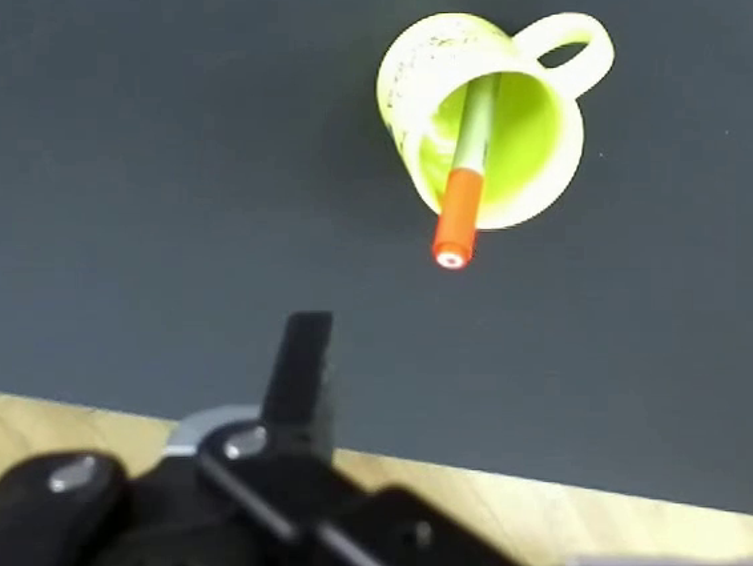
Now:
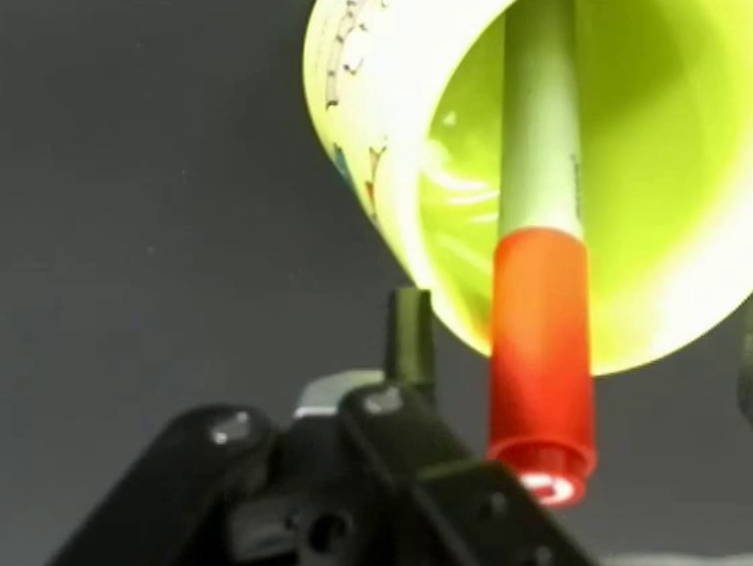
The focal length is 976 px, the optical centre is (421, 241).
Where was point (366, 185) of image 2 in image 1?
[400, 144]
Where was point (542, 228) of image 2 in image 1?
[467, 168]
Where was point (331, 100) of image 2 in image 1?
[389, 104]
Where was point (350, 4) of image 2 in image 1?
[401, 64]
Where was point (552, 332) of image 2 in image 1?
[463, 207]
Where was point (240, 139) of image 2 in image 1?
[344, 112]
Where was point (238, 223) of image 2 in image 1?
[339, 151]
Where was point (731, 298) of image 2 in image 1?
[542, 204]
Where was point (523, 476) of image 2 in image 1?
[444, 254]
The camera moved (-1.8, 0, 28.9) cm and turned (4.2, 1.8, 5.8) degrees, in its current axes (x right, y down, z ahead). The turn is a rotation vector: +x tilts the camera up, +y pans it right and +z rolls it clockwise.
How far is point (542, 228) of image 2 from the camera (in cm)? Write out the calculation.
Match in image 1: (467, 168)
Lens distortion: small
Without the rotation = (467, 168) rotated by (-4.2, -1.8, -5.8) degrees = (432, 237)
Disparity in x = 432 − 542 = -110 px
Pixels from centre = 432 − 421 = 11 px
Depth = (focal length × move right − pixels from centre × move ahead) ÷ disparity = (976 × (-1.8) − 11 × 28.9) ÷ (-110) = (-1756.8 − 317.9) ÷ (-110) = -2074.7 ÷ (-110) = 18.9 cm
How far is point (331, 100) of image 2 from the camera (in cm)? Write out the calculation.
Match in image 1: (389, 104)
Lens distortion: small
Without the rotation = (389, 104) rotated by (-4.2, -1.8, -5.8) degrees = (349, 181)
Disparity in y = 181 − 100 = 81 px
Pixels from centre = 181 − 241 = -60 px
Depth = (focal length × move down − pixels from centre × move ahead) ÷ disparity = (976 × 0 − (-60) × 28.9) ÷ 81 = (0 − (-1734)) ÷ 81 = 1734 ÷ 81 = 21.4 cm
